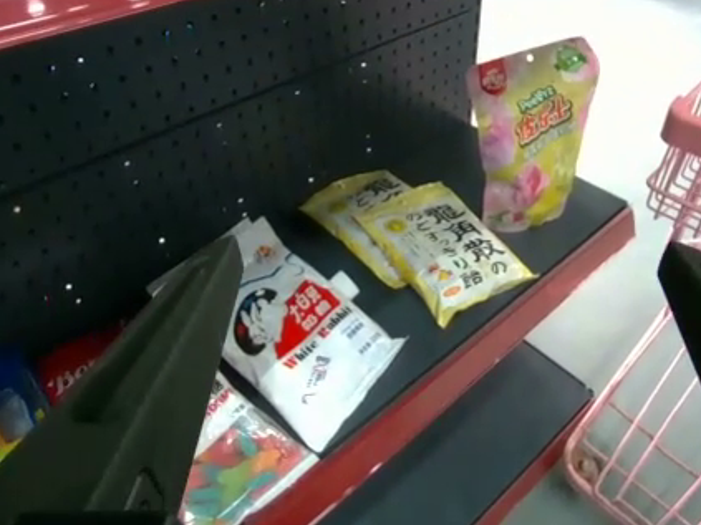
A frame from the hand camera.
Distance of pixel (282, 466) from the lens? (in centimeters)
About 43.7 centimeters

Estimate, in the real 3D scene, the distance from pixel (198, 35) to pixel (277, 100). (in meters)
About 0.105 meters

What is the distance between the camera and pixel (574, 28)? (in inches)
About 92.0 inches

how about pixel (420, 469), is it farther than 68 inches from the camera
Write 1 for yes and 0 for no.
0

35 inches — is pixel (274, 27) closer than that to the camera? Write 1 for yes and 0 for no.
1

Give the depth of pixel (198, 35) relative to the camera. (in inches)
About 20.2 inches

